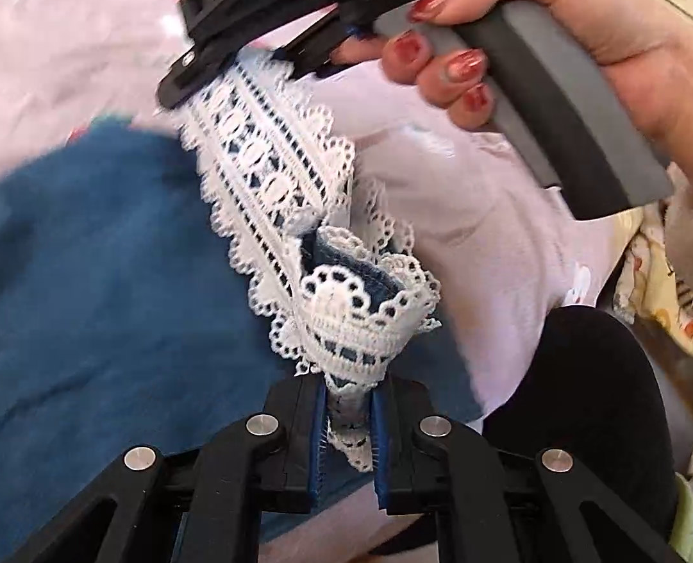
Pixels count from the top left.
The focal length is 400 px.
I'd like to know which is nearer the camera: the surface at (358, 383) or the blue pants located at (25, 295).
[A] the blue pants located at (25, 295) [B] the surface at (358, 383)
B

Distance of the surface at (477, 346) from the lens?
[A] 0.150 meters [B] 0.397 meters [C] 0.092 meters [D] 0.244 meters
D

Which is closer: the surface at (90, 106), the surface at (258, 175)?
[A] the surface at (258, 175) [B] the surface at (90, 106)
A

From the camera's point of view, which is nearer: the surface at (96, 202) or the surface at (455, 331)?
[A] the surface at (96, 202) [B] the surface at (455, 331)
A

Depth estimate for the surface at (417, 140), please.
[A] 0.391 meters [B] 0.189 meters [C] 0.810 meters [D] 1.677 meters
A

How far is the surface at (96, 202) away from the surface at (455, 331)?
[A] 0.432 meters [B] 0.218 meters
B

